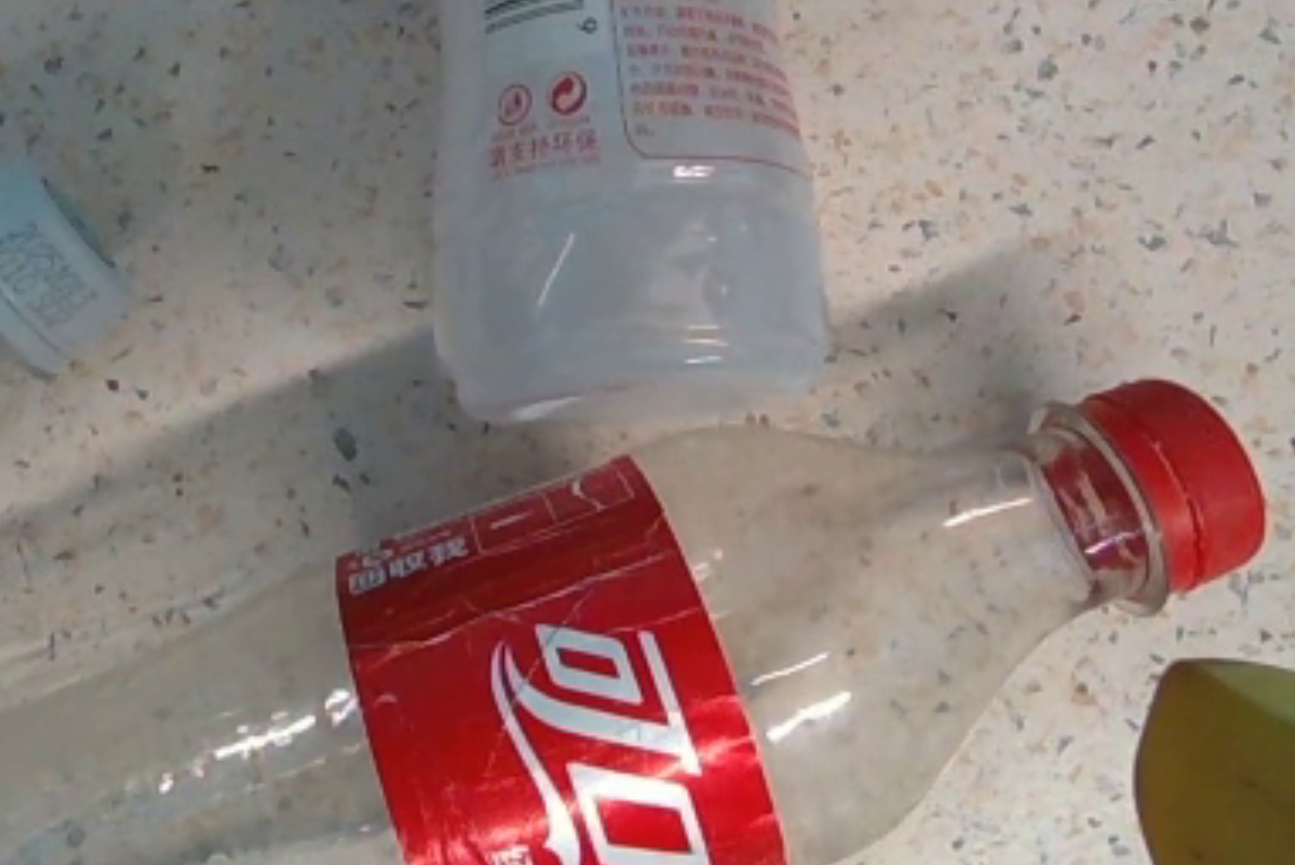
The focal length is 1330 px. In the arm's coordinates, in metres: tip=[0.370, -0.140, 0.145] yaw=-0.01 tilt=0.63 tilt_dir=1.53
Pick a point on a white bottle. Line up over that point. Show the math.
White bottle: pixel (625, 228)
Going straight down, the gripper lands at: (472, 605)
Error right in the image ≈ 0.020 m
Error up in the image ≈ 0.048 m
Image right, in the arm's axes = (cos(yaw), sin(yaw)) = (cos(-0.01), sin(-0.01)) = (1.000, -0.010)
Image up, in the arm's axes = (-sin(yaw), cos(yaw)) = (0.010, 1.000)
Move = error right × image right + error up × image up = 0.020 × (1.000, -0.010) + 0.048 × (0.010, 1.000) = (0.020, 0.048) m
Goal = tip + move = (0.370, -0.140) + (0.020, 0.048) = (0.390, -0.092) m
Length of the move = √(0.020² + 0.048²) = 0.052 m
Lined up already (within 0.02 m)? 0.052 ≥ 0.02, so no
